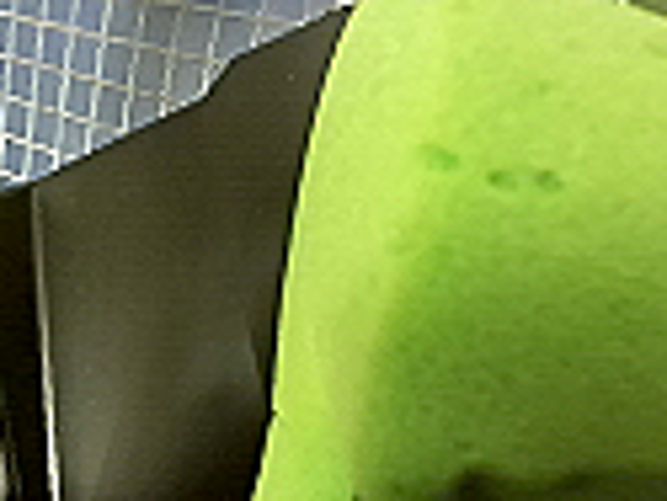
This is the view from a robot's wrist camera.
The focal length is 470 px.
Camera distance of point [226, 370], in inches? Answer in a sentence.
Along the camera's viewing axis, point [226, 370] is 10.0 inches out.
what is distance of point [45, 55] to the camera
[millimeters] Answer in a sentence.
The camera is separated from point [45, 55] by 594 millimeters.
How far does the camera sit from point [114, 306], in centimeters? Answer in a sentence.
The z-distance from the camera to point [114, 306] is 29.2 centimeters.
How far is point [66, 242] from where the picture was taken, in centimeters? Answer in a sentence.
Point [66, 242] appears at a camera distance of 31.7 centimeters.
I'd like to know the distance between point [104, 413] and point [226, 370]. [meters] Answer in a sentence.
A string stretched from point [104, 413] to point [226, 370] would measure 0.098 meters.
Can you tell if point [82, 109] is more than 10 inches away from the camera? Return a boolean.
True
